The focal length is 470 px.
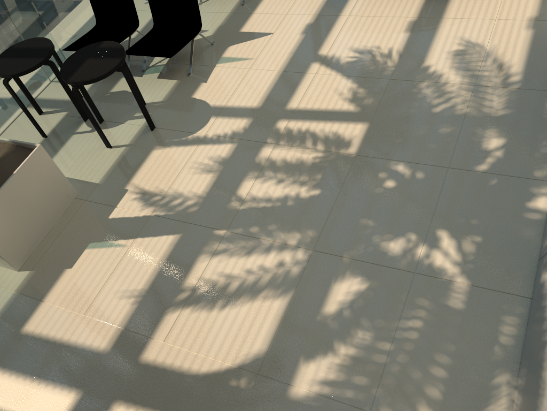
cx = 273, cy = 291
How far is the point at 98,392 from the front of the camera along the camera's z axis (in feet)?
11.4

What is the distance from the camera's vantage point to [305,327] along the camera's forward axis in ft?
11.3

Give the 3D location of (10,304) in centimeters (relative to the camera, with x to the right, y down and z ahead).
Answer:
(-233, 11, 413)

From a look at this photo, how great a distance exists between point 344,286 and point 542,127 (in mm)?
2305

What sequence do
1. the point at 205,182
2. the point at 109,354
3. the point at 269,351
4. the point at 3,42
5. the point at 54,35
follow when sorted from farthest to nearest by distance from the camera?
the point at 54,35
the point at 3,42
the point at 205,182
the point at 109,354
the point at 269,351

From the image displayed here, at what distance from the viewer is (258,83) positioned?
5.19 meters

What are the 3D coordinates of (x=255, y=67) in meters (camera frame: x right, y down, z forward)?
(-0.21, -2.60, 5.38)

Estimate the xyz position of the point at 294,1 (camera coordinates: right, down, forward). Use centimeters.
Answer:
(27, -374, 600)

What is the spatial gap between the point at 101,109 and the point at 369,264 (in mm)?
3888

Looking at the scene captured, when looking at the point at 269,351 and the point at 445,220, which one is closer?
the point at 269,351

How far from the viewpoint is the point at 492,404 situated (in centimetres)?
290

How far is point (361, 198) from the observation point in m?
4.00

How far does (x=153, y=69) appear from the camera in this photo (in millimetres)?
5781

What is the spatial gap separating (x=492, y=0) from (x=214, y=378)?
16.9 feet

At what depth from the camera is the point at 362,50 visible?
515cm

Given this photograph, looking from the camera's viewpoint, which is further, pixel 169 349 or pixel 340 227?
pixel 340 227

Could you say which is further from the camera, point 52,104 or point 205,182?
point 52,104

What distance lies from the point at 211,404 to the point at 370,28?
15.1 feet

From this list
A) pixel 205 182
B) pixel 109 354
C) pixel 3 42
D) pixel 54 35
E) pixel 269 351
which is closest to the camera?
pixel 269 351

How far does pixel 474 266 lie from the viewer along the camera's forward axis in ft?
11.3

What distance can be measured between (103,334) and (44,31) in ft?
12.9

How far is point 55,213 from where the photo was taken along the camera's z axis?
4.56m

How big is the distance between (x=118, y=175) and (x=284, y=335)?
265 cm
